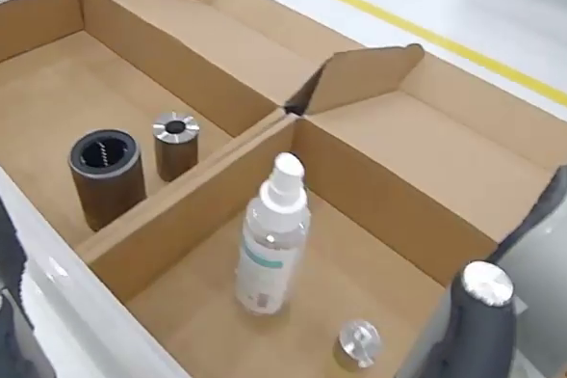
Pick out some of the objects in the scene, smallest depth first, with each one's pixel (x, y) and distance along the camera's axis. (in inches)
clear spray bottle: [276, 222]; 10.1 in
small metal cylinder: [358, 343]; 10.5 in
small metal cylinder: [106, 165]; 14.0 in
small metal cylinder: [176, 136]; 14.8 in

